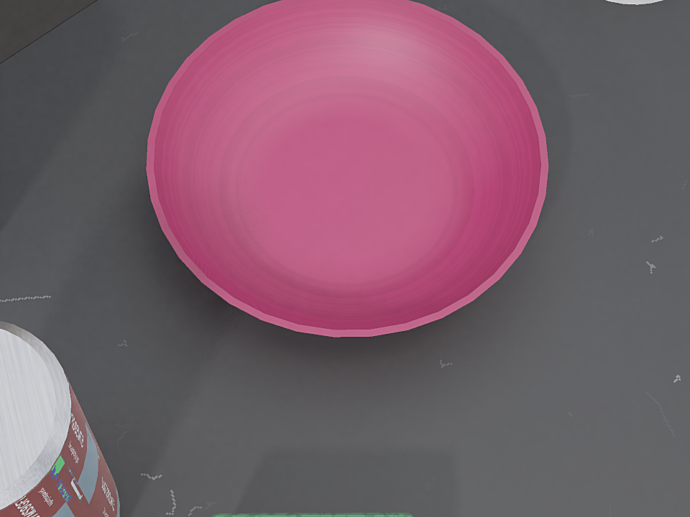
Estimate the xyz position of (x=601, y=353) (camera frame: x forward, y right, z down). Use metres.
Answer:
(0.554, 0.106, 0.039)

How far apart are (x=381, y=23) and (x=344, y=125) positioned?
4.8cm

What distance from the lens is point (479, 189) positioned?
1.890 ft

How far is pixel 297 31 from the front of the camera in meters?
0.596

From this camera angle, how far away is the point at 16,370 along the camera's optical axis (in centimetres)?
41.6

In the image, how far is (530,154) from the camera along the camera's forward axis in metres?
0.563

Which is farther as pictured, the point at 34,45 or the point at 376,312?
the point at 34,45

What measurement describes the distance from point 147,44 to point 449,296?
19.3 cm

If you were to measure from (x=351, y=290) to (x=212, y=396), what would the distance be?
7.2 centimetres

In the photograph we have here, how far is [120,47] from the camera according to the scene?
2.027 feet

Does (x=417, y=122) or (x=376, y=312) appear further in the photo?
(x=417, y=122)

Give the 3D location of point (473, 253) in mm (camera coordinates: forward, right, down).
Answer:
(557, 53, -2)

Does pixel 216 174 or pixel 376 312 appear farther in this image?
pixel 216 174

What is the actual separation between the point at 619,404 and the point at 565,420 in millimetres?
23

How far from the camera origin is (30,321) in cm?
55.6

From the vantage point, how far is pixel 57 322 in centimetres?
55.6

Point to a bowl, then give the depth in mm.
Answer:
[347, 165], 587 mm

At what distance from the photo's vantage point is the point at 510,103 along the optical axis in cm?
57.6
